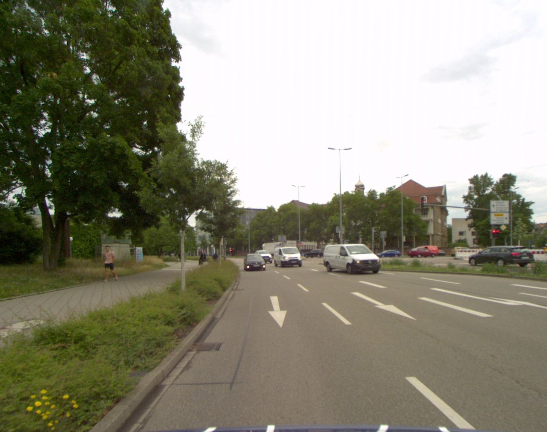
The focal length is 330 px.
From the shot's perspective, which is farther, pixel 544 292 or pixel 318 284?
pixel 318 284

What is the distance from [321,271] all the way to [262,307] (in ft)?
51.6

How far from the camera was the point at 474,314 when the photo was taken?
310 inches

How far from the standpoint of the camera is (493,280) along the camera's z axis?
48.0 ft

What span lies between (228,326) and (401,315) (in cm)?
425

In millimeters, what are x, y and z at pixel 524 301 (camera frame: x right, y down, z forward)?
(7128, 2430, 9295)

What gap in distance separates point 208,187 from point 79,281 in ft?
36.7

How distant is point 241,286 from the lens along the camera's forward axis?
1637 centimetres

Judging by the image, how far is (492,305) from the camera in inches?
347

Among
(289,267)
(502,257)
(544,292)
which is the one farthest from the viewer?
(289,267)

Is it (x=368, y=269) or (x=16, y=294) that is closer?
(x=16, y=294)

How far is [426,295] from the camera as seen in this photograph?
36.9 ft

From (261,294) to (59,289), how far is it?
8.20 metres

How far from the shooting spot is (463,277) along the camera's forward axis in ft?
53.6

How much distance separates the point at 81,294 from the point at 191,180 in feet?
23.0

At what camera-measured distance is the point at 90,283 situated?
15733mm

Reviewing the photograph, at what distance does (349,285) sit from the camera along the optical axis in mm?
14856

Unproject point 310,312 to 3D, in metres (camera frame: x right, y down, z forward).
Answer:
(1.03, 2.63, 8.92)

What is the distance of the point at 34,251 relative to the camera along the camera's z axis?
2609 centimetres

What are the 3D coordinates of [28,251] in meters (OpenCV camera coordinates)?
(-19.24, 2.78, 26.04)

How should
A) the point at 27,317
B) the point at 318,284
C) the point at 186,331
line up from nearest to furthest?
the point at 186,331, the point at 27,317, the point at 318,284

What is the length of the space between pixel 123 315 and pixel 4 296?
787 centimetres

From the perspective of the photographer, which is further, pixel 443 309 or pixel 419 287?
pixel 419 287
